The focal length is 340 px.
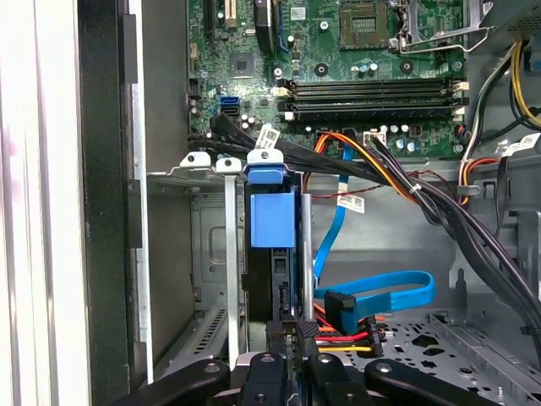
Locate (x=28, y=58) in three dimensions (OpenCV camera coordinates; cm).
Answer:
(-24.3, -15.1, 33.4)

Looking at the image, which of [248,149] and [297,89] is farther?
[297,89]

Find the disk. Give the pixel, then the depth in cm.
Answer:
(274, 222), 16.4 cm

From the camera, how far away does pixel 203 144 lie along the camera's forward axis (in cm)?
26.2

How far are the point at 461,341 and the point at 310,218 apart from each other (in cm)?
17.1

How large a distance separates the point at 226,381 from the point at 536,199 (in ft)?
0.740

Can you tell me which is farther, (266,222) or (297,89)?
(297,89)

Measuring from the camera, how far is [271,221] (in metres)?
0.164

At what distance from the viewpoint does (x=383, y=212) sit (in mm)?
318

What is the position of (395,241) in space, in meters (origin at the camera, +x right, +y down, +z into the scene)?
(0.120, 0.032, 0.318)

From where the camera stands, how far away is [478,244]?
20.4 centimetres

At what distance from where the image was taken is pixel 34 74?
33.4cm

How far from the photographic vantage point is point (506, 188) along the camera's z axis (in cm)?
23.2

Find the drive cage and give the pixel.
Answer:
[207,174]

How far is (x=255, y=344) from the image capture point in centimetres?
17.0

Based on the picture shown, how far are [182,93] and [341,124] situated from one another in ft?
0.459

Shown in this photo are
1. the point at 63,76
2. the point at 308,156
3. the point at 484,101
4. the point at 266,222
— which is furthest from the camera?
the point at 63,76

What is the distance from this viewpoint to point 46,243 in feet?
1.106

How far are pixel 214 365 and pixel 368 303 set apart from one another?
0.101 metres
